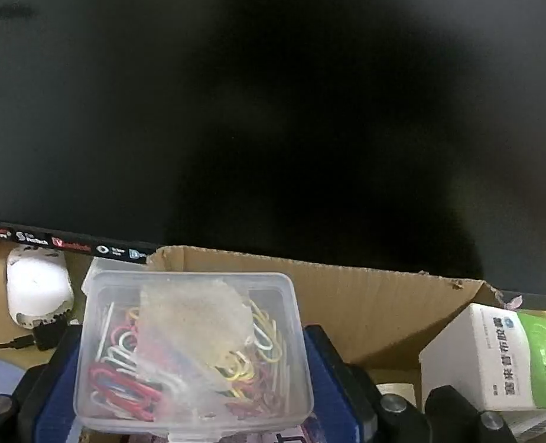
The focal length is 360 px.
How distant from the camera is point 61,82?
6.11 inches

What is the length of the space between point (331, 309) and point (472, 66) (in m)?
0.173

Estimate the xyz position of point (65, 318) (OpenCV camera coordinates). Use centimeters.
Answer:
(-17.4, 8.3, 26.6)

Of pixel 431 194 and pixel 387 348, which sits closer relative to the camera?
pixel 431 194

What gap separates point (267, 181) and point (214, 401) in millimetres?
127

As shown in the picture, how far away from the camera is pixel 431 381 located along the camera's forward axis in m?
0.148

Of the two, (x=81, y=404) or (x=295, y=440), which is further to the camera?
(x=295, y=440)

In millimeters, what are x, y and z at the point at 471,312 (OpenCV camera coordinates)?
(86, 36, 135)

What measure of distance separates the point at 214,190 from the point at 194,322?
4.15 inches

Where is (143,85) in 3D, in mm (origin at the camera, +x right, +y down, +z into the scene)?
(-60, -67, 161)

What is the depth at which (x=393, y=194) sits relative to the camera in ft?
0.651

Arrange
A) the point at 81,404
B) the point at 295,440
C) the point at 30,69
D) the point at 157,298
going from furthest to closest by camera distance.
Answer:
the point at 295,440 > the point at 30,69 > the point at 157,298 > the point at 81,404

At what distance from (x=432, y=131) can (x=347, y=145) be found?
0.048 m

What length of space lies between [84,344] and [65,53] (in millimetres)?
141

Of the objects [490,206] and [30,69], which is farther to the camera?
[490,206]

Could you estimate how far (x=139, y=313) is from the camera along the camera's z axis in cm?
10.2

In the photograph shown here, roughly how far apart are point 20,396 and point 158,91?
145 mm

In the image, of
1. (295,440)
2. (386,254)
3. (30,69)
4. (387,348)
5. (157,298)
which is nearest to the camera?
(157,298)

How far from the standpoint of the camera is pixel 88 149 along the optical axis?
7.06 inches

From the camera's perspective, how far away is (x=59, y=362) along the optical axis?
77 millimetres

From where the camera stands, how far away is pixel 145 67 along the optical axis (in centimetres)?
15.5

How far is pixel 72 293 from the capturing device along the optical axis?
0.289 meters

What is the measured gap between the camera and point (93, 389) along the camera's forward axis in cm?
8.2
